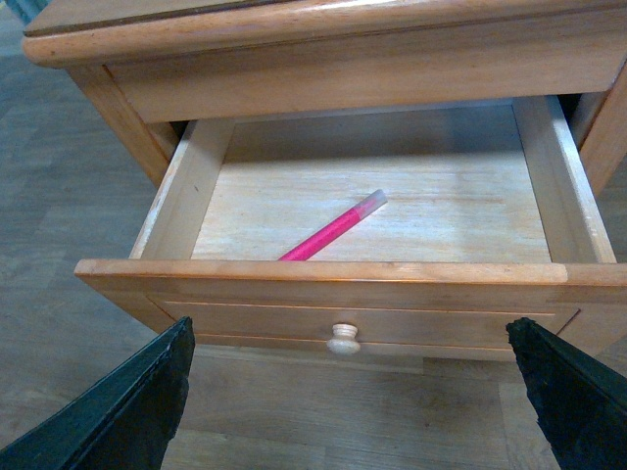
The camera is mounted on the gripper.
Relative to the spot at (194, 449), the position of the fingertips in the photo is higher.
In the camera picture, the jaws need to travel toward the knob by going down.
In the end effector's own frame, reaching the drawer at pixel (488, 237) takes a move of 14.9 cm right, 10.5 cm down and 23.1 cm forward.
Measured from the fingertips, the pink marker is 28.4 cm away.
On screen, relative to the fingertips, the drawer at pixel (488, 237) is higher.
